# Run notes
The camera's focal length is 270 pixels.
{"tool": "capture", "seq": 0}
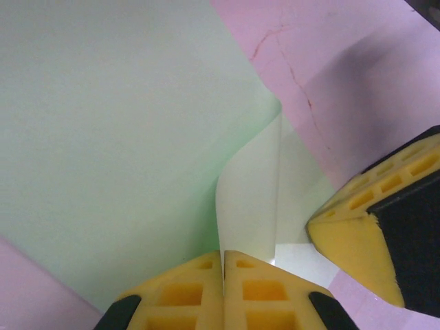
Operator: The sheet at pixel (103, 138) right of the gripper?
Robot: nope
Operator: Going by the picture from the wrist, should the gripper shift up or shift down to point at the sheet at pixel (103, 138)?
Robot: To aim directly at the sheet at pixel (103, 138), the end effector must shift, in its own camera frame, up.
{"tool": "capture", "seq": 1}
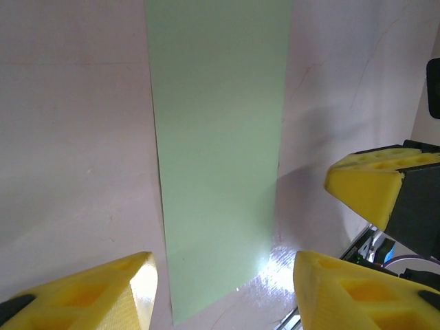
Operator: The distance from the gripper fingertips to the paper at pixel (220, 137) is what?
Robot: Measured from the fingertips, the paper at pixel (220, 137) is 8.2 cm away.
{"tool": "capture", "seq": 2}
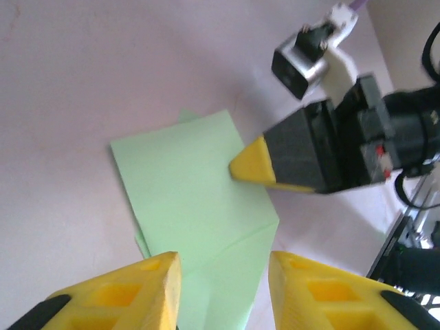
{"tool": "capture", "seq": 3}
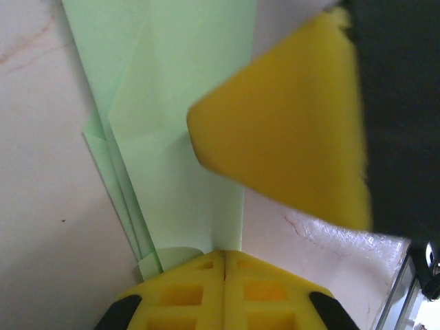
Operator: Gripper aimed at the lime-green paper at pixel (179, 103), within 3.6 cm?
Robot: nope
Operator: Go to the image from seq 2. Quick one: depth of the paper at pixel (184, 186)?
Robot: The distance from the camera to the paper at pixel (184, 186) is 20.1 cm.
